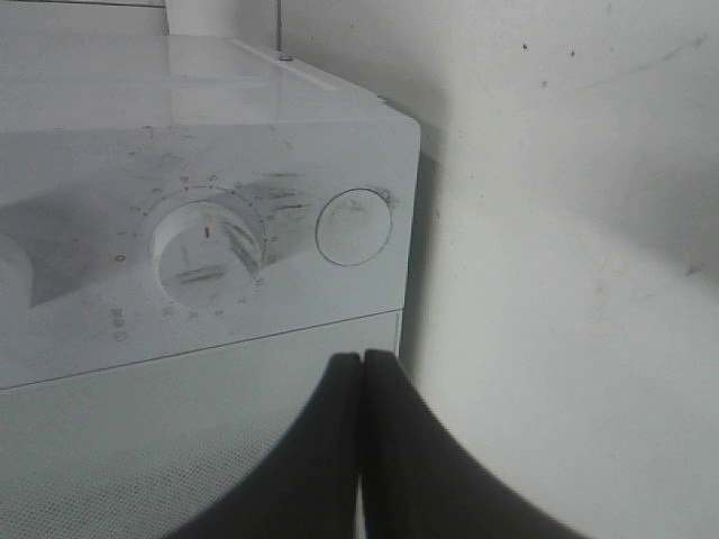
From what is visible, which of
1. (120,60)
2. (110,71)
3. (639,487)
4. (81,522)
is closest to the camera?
(639,487)

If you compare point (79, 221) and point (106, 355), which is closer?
point (79, 221)

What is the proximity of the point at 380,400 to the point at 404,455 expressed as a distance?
0.056 feet

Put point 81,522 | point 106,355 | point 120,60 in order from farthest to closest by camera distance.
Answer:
point 120,60 → point 81,522 → point 106,355

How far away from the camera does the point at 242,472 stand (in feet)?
0.87

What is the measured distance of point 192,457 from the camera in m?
0.25

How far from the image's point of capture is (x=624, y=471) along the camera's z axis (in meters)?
0.18

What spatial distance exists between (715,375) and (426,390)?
15.9 cm

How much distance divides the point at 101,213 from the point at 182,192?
0.03m

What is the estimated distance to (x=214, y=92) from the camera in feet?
0.80

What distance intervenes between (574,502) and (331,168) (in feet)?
0.50

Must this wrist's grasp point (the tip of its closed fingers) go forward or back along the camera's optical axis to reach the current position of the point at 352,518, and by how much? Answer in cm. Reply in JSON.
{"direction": "back", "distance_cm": 5.7}

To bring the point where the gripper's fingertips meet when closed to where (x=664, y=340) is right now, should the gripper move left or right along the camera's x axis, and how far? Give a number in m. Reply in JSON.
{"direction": "right", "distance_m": 0.088}

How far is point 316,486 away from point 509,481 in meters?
0.20

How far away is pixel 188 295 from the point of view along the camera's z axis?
0.20 m

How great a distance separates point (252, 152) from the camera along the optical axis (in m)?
0.20

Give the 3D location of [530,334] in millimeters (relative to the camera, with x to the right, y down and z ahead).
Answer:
(65, 33, 215)

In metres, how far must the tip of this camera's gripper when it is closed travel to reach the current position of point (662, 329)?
0.10

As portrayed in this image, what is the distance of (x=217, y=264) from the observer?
7.77 inches

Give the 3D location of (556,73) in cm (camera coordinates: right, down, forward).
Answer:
(6.5, -5.8, 18.7)

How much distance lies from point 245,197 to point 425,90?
0.340ft

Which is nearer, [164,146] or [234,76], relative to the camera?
[164,146]

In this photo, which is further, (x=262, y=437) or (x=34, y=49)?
(x=34, y=49)

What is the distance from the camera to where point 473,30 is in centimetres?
22.4

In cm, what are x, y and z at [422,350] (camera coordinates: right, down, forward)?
(3.3, 5.3, 29.0)

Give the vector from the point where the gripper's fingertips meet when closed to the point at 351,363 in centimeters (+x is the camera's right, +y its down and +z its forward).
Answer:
(-0.2, -0.9, -1.0)

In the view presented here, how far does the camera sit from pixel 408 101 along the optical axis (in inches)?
10.78
